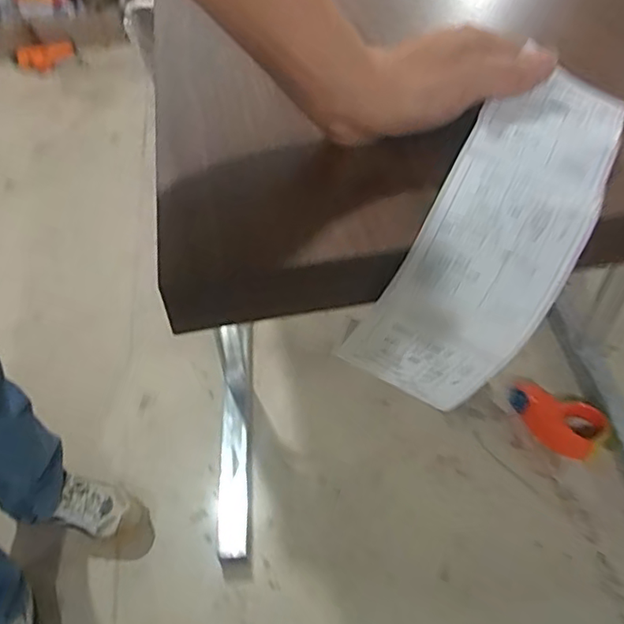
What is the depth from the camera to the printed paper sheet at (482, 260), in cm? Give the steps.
Opposite edges: (587, 86), (405, 394)
Physical size across the line of sight ≈ 21.0 cm
Size in the image = √((587 − 405)² + (394 − 86)²) = 358 px
Focal length ≈ 570 px
Distance from the camera = focal length × physical size / size in the image = 570 × 21.0 / 358 = 33.4 cm
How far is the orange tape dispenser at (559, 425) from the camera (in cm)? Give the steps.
Opposite edges: (508, 396), (609, 433)
Physical size across the line of sight ≈ 21.1 cm
Size in the image = √((609 − 508)² + (433 − 396)²) = 108 px
Distance from the camera = focal length × physical size / size in the image = 570 × 21.1 / 108 = 111.4 cm
